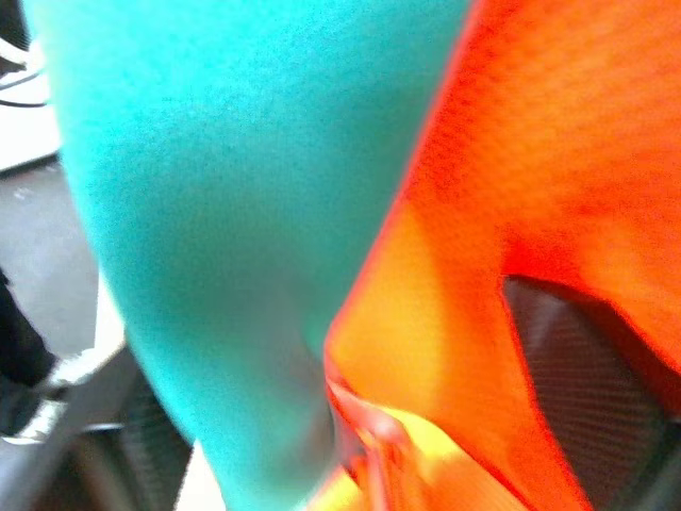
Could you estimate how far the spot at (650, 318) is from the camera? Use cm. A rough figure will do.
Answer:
It's 7 cm away.
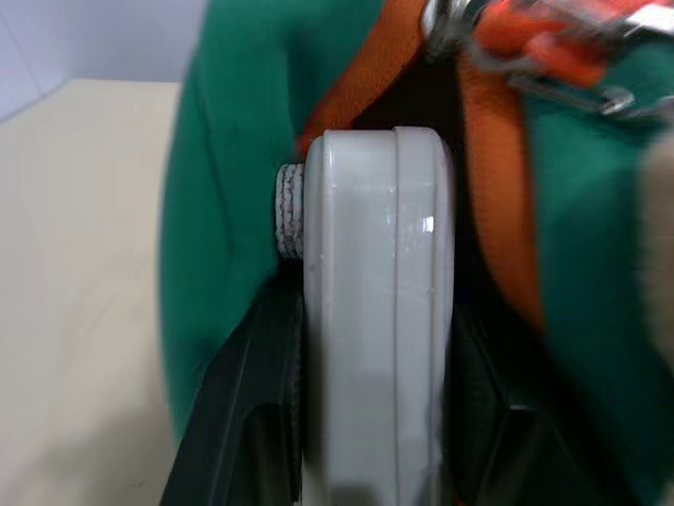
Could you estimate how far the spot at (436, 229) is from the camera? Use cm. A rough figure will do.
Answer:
It's 7 cm away.
